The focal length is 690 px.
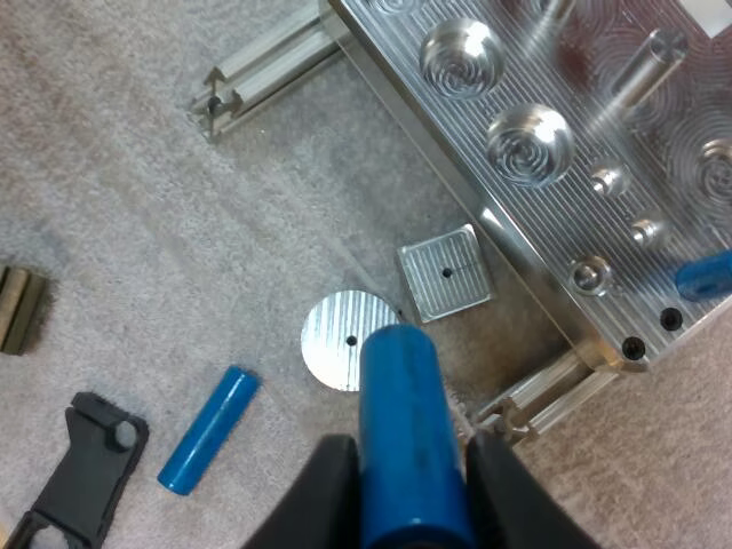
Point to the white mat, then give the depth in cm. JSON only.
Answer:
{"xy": [114, 173], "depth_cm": 37.3}

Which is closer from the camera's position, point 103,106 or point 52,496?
point 52,496

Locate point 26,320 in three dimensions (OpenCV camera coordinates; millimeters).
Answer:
(-168, 17, 340)

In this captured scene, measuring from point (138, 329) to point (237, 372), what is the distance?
0.058 metres

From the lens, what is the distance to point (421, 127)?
338 mm

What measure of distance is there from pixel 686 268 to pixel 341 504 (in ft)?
0.883

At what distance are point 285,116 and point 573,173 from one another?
15.8 centimetres

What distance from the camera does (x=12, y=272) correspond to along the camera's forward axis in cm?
33.3

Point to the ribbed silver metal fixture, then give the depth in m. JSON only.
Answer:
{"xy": [549, 103], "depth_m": 0.328}

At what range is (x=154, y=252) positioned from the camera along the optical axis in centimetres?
36.7

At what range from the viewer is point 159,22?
386mm

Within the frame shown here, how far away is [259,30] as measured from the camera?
15.27 inches

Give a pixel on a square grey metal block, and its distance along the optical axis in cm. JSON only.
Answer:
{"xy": [447, 275], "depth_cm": 34.3}

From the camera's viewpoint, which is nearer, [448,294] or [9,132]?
[448,294]

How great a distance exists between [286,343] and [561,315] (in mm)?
139

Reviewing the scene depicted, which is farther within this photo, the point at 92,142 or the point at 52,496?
the point at 92,142

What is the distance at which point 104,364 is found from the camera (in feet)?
1.175

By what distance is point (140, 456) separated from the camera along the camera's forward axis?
348mm

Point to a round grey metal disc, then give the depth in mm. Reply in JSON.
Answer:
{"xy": [332, 339], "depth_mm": 337}

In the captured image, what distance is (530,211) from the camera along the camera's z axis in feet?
1.049

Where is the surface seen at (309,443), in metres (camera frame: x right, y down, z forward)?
(-0.033, 0.081, 0.357)
